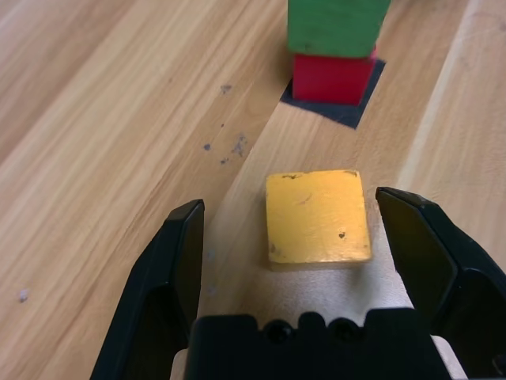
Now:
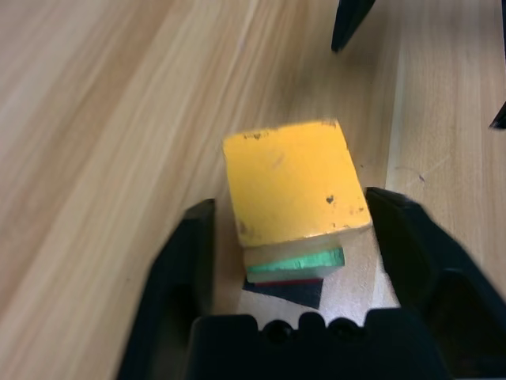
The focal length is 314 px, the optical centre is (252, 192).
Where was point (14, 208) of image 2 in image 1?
[91, 21]
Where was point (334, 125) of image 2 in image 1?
moved
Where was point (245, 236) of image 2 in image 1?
moved
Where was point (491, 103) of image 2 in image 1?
out of view
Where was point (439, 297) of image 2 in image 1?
on the gripper
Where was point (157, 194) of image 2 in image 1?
[220, 23]
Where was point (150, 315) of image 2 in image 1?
on the gripper
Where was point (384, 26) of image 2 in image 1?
out of view
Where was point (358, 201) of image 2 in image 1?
moved
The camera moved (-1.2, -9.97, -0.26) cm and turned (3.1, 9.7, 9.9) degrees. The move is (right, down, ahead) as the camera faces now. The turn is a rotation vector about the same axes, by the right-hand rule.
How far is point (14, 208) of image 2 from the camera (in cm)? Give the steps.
Same point in image 1: (91, 21)
Lens distortion: small
Without the rotation = (91, 21) rotated by (-3.1, -9.7, -9.9) degrees = (-7, 61)
Disparity in y = 61 - 208 = -147 px
Pixels from centre = 61 - 192 = -131 px
Depth = (focal length * move down - pixels from centre * move ahead) / disparity = (314 * (-9.97) - (-131) * (-0.26)) / (-147) = (-3130.58 - 34.06) / (-147) = -3164.64 / (-147) = 21.5 cm
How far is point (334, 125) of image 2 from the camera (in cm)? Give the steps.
Same point in image 1: it moved, so can't triangulate
Estimated depth ~ 11.1 cm
